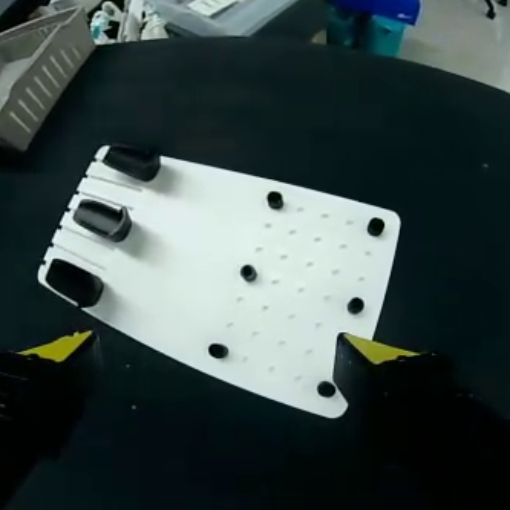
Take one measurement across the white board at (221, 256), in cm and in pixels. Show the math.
Actual span ≈ 15.6 cm
Endpoints: (186, 363), (248, 177)
Span in the image = √((248 − 186)² + (363 − 177)²) = 196 px
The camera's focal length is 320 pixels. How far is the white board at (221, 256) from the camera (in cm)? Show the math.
Distance = focal length × actual span ÷ span in the image = 320 × 15.6 ÷ 196 = 25.5 cm
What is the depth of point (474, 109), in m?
0.244
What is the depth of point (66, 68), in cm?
40.8
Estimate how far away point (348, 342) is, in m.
0.090
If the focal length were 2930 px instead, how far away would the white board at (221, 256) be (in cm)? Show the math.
Distance = focal length × actual span ÷ span in the image = 2930 × 15.6 ÷ 196 = 233.2 cm
